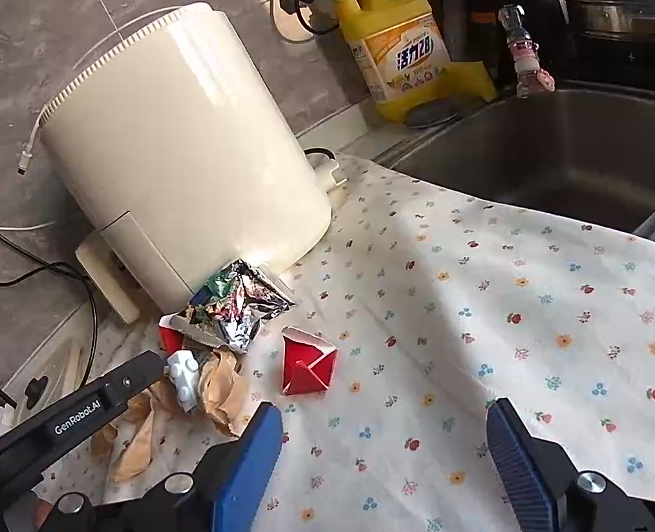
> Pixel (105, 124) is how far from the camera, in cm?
Maybe 26.1 centimeters.
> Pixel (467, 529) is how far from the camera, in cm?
Maybe 13.4 centimeters.
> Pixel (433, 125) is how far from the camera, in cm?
Maybe 49.9 centimeters.
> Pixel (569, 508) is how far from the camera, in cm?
Maybe 5.5 centimeters.
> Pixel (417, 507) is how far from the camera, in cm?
Maybe 15.4 centimeters.
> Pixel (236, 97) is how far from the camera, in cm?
Maybe 30.1 centimeters.
